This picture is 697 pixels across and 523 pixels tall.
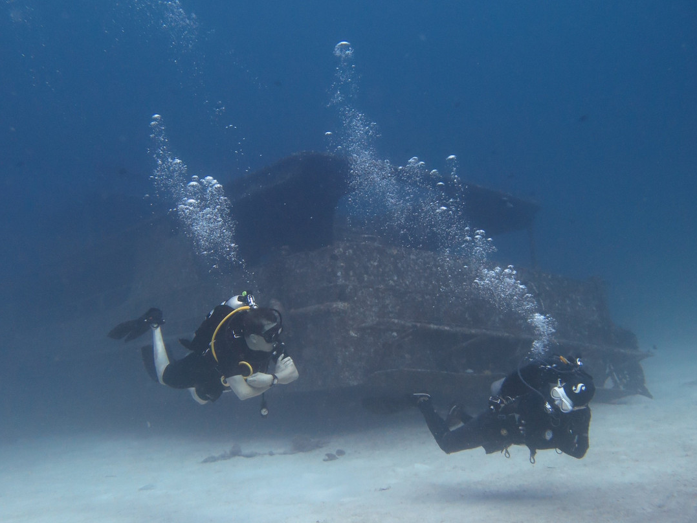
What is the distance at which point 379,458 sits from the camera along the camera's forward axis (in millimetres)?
5812

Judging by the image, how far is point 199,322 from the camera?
8151 millimetres

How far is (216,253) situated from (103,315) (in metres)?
4.87

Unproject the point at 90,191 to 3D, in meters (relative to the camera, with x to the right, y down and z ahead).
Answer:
(-10.79, -2.94, 16.01)

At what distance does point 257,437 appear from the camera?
7.82 m

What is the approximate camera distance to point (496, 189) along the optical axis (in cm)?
971

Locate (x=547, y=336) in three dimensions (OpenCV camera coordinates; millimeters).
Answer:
(4180, 1566, 8004)

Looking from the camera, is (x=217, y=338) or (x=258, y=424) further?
(x=258, y=424)

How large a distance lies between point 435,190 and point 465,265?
89.0 inches

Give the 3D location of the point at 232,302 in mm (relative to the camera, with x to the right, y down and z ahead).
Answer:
(-1141, 404, 3763)

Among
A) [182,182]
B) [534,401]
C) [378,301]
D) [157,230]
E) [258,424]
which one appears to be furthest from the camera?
[182,182]

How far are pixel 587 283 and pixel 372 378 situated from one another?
6854mm

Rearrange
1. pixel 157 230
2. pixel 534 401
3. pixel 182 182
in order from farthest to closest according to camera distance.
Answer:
pixel 182 182, pixel 157 230, pixel 534 401

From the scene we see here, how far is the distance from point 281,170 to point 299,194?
0.62 metres

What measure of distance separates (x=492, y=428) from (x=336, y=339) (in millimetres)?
2969

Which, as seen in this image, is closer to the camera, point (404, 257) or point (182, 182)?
point (404, 257)

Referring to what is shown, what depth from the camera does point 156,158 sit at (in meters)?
16.9

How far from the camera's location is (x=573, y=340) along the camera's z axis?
8769 millimetres

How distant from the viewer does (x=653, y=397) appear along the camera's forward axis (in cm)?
974

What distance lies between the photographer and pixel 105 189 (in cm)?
1564

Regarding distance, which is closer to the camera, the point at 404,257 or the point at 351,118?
the point at 404,257

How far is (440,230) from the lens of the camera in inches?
403

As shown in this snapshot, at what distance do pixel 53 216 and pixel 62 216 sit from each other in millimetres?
873
